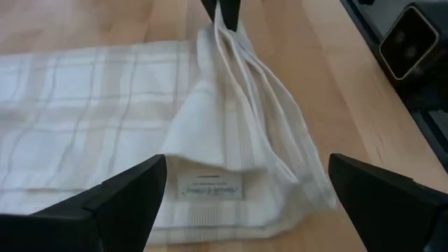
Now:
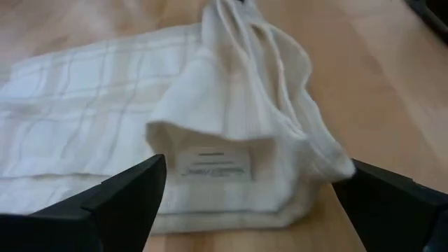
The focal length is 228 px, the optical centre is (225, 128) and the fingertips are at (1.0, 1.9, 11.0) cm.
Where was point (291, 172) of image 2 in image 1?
[281, 199]
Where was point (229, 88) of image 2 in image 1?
[225, 116]
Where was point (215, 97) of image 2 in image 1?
[215, 128]
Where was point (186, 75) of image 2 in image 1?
[189, 109]
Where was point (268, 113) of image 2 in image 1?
[263, 150]
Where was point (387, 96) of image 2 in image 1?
[348, 127]
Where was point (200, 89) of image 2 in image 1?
[203, 123]
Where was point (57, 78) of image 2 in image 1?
[40, 83]
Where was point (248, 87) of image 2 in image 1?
[241, 118]
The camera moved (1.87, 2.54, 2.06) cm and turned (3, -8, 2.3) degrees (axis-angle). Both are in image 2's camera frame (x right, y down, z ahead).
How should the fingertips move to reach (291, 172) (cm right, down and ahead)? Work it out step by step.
In image 1: (281, 199)
Lens distortion: small
Without the rotation = (281, 199) rotated by (-3, 8, -2.3) degrees = (321, 213)
Disparity in y = 213 − 172 = 41 px
Pixels from centre = 213 − 128 = 85 px
Depth = (focal length × move down − pixels from centre × move ahead) / disparity = (228 × 2.54 − 85 × 2.06) / 41 = (579.12 − 175.1) / 41 = 404.02 / 41 = 9.9 cm
Right of the camera = (x − centre x) × depth / focal length = (291 − 225) × 9.9 / 228 = 2.9 cm
Down from the camera = (y − centre y) × depth / focal length = (172 − 128) × 9.9 / 228 = 1.9 cm
Offset = (right, down, depth) − fingertips = (2.9, 1.9, 9.9) − (1.0, 1.9, 11.0) = (1.9, 0.0, -1.1) cm
Between the fingers? yes
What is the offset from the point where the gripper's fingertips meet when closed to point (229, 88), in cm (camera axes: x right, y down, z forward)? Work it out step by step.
In image 1: (225, 116)
Lens distortion: small
Without the rotation = (225, 116) rotated by (-3, 8, -2.3) degrees = (257, 127)
Disparity in y = 127 − 88 = 39 px
Pixels from centre = 127 − 128 = -1 px
Depth = (focal length × move down − pixels from centre × move ahead) / disparity = (228 × 2.54 − (-1) × 2.06) / 39 = (579.12 − (-2.06)) / 39 = 581.18 / 39 = 14.9 cm
Right of the camera = (x − centre x) × depth / focal length = (229 − 225) × 14.9 / 228 = 0.3 cm
Down from the camera = (y − centre y) × depth / focal length = (88 − 128) × 14.9 / 228 = -2.6 cm
Offset = (right, down, depth) − fingertips = (0.3, -2.6, 14.9) − (1.0, 1.9, 11.0) = (-0.7, -4.5, 3.9) cm
Between the fingers? no
